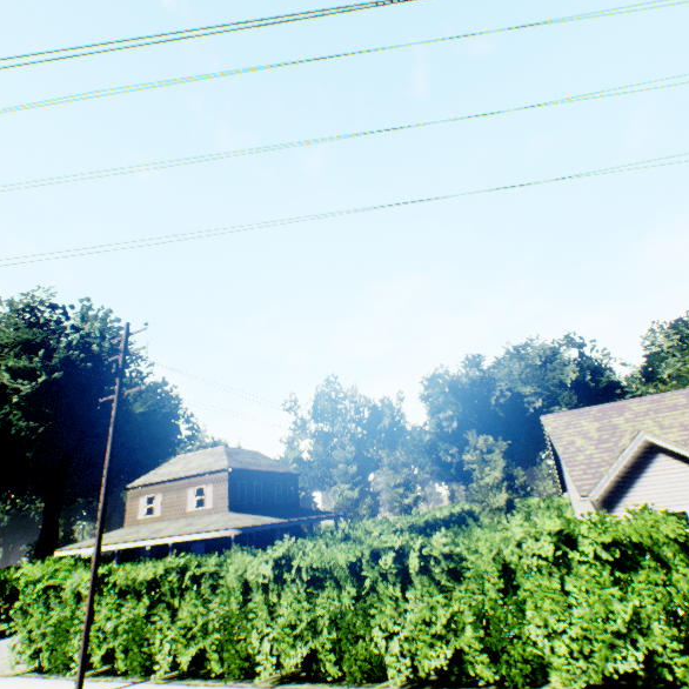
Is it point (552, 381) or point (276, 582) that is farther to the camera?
point (552, 381)

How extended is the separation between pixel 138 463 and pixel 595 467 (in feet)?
178

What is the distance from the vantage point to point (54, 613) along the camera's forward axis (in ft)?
45.4

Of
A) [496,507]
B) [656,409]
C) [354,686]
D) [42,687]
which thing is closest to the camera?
[354,686]

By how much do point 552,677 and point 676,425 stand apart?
1598 centimetres

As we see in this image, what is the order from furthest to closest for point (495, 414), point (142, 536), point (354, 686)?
point (495, 414), point (142, 536), point (354, 686)

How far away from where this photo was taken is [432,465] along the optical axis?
6082 cm

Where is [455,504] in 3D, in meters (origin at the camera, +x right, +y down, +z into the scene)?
(12.21, 17.80, 42.30)

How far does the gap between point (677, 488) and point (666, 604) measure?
10.9 metres

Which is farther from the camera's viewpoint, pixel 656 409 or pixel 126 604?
pixel 656 409

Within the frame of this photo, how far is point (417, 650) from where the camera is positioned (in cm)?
900

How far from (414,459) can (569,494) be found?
37.8 meters

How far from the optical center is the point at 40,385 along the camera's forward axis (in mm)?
41959

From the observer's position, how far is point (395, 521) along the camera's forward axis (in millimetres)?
22422

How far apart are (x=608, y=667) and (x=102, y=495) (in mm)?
14438

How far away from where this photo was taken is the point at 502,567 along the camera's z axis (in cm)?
905

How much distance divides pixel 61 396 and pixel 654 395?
178ft

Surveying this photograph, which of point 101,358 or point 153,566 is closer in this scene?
point 153,566

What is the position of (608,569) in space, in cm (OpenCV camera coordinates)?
(556, 476, 818)

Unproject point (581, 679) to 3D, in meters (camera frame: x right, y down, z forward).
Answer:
(4.68, 6.64, 7.72)

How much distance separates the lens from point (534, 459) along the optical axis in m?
67.4

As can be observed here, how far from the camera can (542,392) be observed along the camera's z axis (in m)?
59.7

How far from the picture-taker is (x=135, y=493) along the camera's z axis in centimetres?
3057
